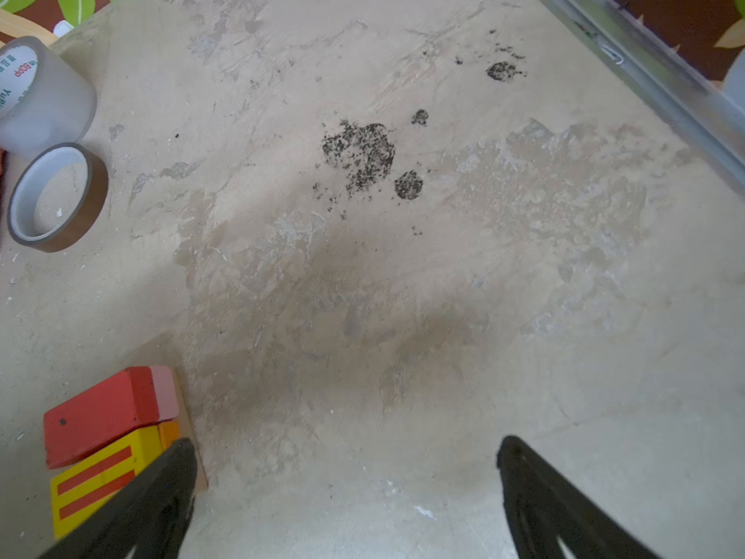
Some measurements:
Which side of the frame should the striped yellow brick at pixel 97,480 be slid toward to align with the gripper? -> Right
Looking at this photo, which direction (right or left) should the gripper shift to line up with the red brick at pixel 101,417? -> Left
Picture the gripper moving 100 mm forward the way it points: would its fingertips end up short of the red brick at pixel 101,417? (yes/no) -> No
